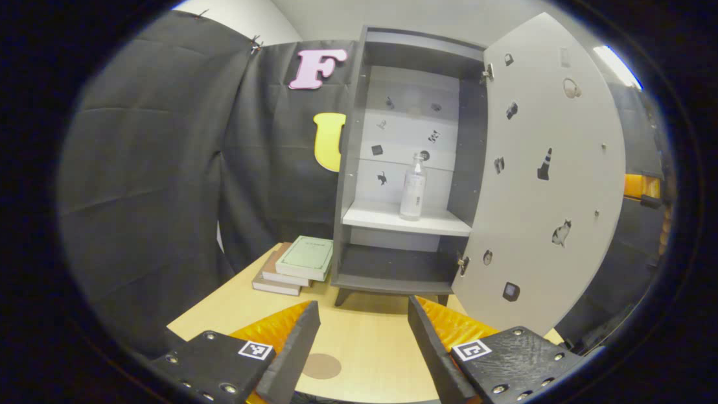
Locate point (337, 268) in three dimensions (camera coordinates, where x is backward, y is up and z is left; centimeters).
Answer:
(-54.8, -20.9, 5.9)

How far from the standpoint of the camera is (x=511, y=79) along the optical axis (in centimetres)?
28.7

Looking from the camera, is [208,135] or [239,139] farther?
[239,139]

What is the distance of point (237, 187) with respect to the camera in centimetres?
93.8

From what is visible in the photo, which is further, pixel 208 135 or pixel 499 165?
pixel 208 135

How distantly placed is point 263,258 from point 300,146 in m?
0.625

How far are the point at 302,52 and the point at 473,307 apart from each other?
148.3cm

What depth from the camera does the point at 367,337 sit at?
1.562 ft

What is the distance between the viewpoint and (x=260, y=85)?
0.882 metres

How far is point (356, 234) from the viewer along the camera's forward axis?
2.664 feet

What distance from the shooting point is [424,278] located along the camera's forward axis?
597 mm

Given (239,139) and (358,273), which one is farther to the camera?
(239,139)

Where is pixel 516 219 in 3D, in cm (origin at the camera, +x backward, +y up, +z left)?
(-31.6, -4.0, -30.5)

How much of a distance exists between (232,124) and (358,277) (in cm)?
104.2

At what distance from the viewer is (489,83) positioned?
392mm

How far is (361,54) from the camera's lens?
16.18 inches

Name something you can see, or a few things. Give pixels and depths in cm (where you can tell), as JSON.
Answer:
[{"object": "clear bottle", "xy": [412, 187]}, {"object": "open grey cabinet", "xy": [350, 157]}, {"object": "pale wooden table", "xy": [371, 345], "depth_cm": 44.1}, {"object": "round brown coaster", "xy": [321, 366]}]

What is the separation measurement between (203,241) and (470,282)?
113.7 cm
